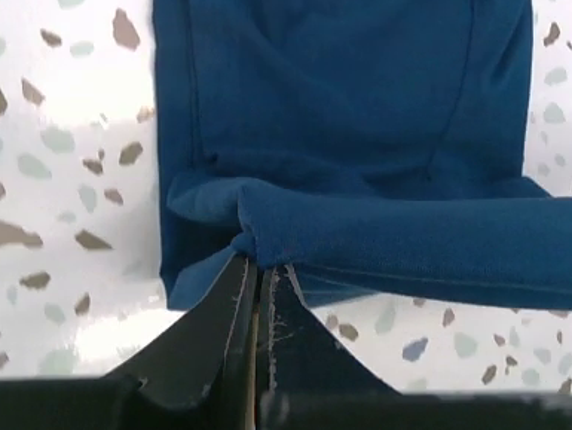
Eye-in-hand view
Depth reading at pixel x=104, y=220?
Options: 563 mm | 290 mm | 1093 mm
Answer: 290 mm
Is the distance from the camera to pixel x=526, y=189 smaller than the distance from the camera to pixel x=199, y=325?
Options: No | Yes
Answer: No
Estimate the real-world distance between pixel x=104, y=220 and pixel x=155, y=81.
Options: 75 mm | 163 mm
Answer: 75 mm
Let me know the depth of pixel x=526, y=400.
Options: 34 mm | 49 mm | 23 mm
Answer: 34 mm
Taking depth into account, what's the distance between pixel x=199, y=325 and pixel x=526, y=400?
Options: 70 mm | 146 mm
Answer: 70 mm
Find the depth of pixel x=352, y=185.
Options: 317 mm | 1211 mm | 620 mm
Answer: 317 mm
